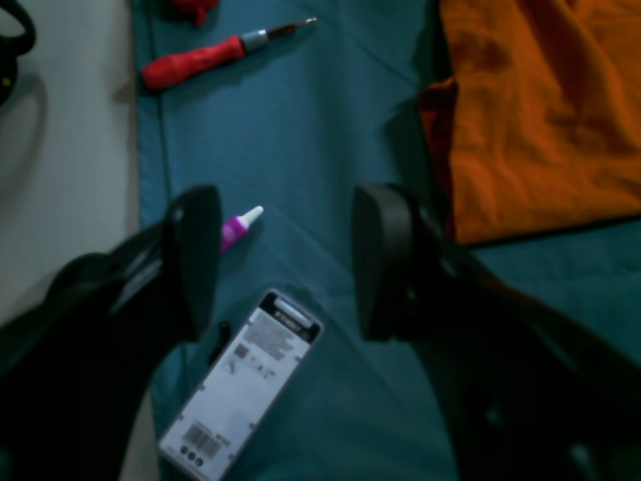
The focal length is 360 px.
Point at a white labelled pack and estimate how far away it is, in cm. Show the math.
Location: (242, 394)
Edge pixels: (210, 366), (270, 408)
Size in the image = √((270 - 210)² + (408 - 366)²) = 73 px
Physical size ≈ 4.8 cm
Depth = focal length · physical size / size in the image = 360 · 4.8 / 73 = 23.7 cm
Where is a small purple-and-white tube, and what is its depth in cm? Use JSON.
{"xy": [240, 224], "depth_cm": 25.9}
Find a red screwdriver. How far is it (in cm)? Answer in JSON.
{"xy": [218, 52], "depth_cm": 27.7}
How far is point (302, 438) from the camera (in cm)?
25.3
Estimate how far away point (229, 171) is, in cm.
28.0
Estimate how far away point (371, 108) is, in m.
0.276
